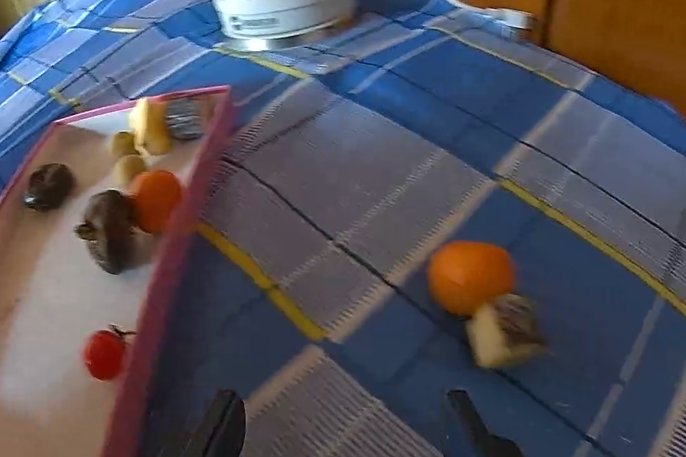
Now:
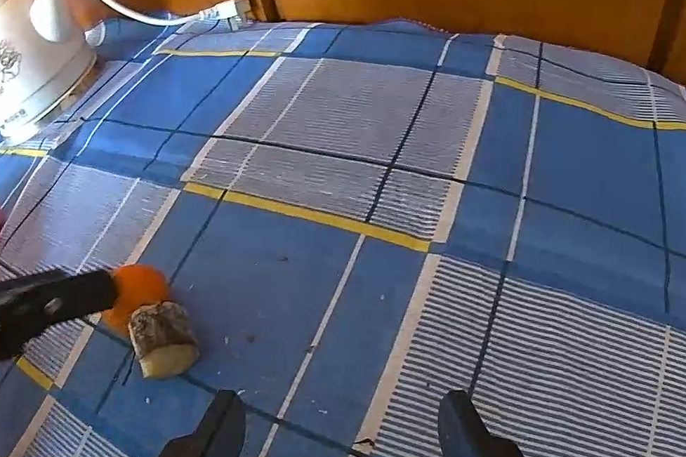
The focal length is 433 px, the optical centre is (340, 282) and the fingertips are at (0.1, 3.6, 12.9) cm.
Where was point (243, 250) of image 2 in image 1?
[565, 269]
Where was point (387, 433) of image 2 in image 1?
out of view
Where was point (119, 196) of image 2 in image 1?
[421, 159]
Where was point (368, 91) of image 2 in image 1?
[655, 164]
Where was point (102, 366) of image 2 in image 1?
[402, 336]
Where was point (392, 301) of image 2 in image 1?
[675, 360]
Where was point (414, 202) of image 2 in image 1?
out of view
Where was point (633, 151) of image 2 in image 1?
out of view
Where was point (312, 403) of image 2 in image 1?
[616, 430]
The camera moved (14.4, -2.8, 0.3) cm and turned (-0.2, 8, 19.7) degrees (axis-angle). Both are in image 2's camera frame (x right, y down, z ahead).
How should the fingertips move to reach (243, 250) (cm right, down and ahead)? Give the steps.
Match in image 1: (565, 269)
Lens distortion: too large to triangulate
Depth by eye ≈ 23.9 cm
Right of the camera = (x - centre x) * depth / focal length = (243 - 340) * 23.9 / 433 = -5.4 cm
Down from the camera = (y - centre y) * depth / focal length = (250 - 282) * 23.9 / 433 = -1.8 cm
From the fingertips = (right, down, depth) - fingertips = (-5.4, -1.8, 23.9) - (0.1, 3.6, 12.9) = (-5.5, -5.4, 11.0) cm
Between the fingers? no
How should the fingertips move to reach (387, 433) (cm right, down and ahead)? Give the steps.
Match in image 1: out of view, so can't triangulate
Depth by eye ≈ 17.9 cm
Right of the camera ≈ 2.0 cm
Down from the camera ≈ 6.5 cm
From the fingertips = (right, down, depth) - fingertips = (2.0, 6.5, 17.9) - (0.1, 3.6, 12.9) = (1.9, 2.9, 5.0) cm
Between the fingers? no
